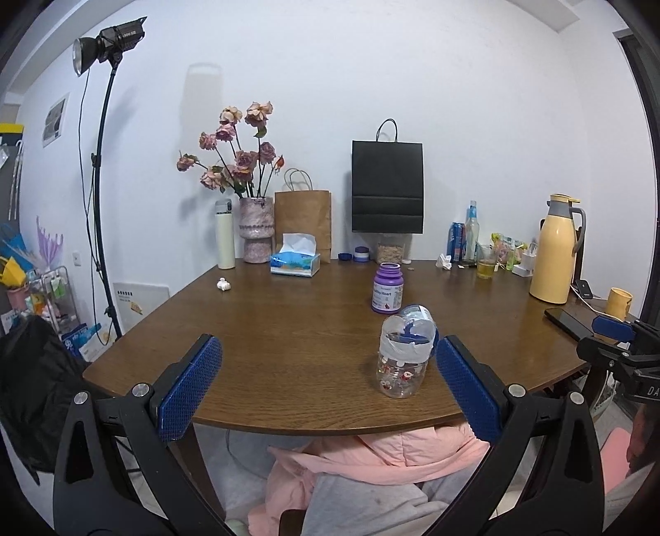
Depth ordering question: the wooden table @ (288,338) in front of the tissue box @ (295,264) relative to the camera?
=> Yes.
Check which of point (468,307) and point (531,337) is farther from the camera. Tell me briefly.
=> Of point (468,307) and point (531,337), the more distant from the viewpoint is point (468,307).
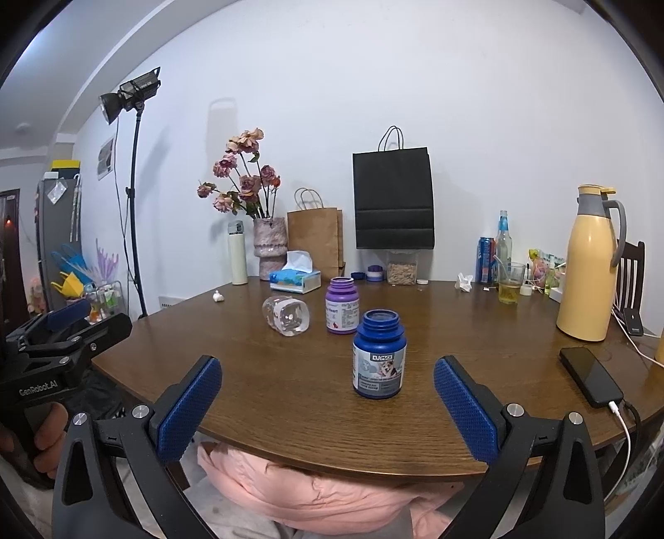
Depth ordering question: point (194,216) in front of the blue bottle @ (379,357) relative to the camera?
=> No.
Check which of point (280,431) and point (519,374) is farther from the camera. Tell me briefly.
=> Of point (280,431) and point (519,374), the more distant from the viewpoint is point (519,374).
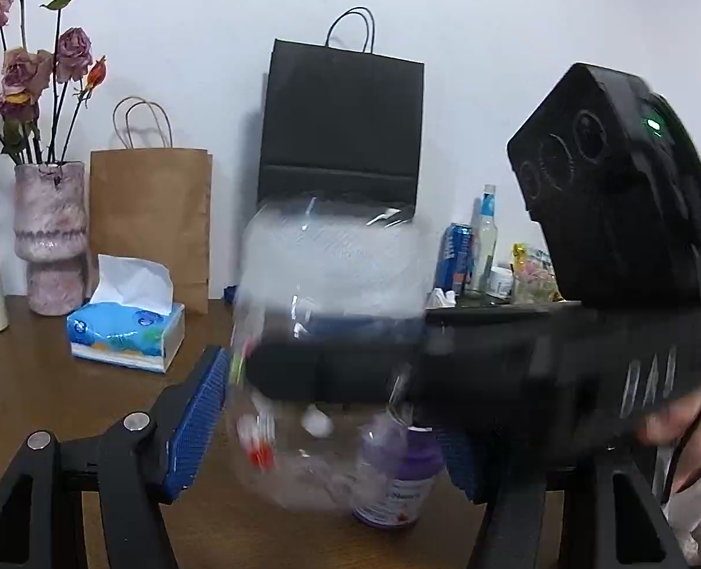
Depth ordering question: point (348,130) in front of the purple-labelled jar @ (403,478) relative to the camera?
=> No.
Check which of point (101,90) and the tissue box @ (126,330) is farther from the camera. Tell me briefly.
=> Of point (101,90) and the tissue box @ (126,330), the more distant from the viewpoint is point (101,90).
